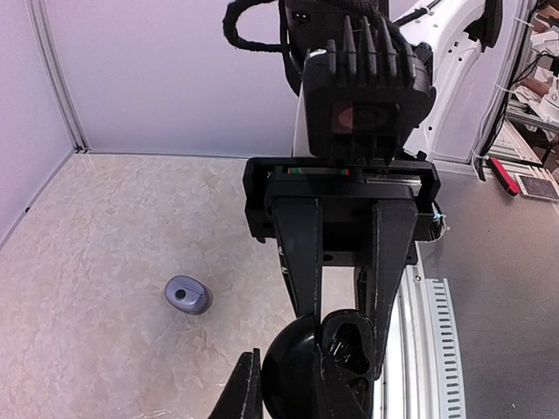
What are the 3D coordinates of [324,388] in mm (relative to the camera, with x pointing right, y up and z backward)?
(11, -45, -68)

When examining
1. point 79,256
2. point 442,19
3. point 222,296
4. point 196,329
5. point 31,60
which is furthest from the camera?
point 31,60

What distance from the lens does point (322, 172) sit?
144 millimetres

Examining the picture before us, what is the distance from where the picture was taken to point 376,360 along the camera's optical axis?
110mm

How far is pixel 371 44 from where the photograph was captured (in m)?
0.071

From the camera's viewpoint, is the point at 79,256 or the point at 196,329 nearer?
the point at 196,329

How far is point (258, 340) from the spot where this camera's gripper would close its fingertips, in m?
0.301

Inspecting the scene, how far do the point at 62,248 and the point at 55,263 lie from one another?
0.110 ft

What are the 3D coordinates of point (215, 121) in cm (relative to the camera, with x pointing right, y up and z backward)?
(-14.4, 19.6, -65.5)

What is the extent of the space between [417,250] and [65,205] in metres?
0.677

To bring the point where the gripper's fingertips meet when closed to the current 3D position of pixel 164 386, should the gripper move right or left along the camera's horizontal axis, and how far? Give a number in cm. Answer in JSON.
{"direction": "left", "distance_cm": 14.4}

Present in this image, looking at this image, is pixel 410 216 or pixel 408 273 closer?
pixel 410 216

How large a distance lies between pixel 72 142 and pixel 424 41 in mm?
851

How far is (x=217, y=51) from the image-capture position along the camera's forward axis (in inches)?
21.22

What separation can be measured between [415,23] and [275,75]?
37.0 cm

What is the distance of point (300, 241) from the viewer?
0.419 ft

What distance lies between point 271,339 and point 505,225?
49.4 centimetres

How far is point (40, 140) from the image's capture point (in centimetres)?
58.1

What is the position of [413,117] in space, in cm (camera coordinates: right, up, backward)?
(4.0, 2.8, -8.3)

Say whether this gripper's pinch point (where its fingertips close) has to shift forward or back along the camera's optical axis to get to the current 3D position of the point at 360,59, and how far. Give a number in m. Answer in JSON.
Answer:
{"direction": "back", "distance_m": 0.023}

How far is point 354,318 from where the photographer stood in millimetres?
101

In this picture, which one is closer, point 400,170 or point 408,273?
point 400,170

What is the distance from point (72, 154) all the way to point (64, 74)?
0.217 m

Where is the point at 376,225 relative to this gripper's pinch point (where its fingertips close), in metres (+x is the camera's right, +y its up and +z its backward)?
(0.040, 0.044, -0.033)

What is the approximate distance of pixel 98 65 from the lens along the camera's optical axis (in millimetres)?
568

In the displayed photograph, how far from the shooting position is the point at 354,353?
3.91 inches

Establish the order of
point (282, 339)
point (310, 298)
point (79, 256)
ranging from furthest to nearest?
point (79, 256) → point (310, 298) → point (282, 339)
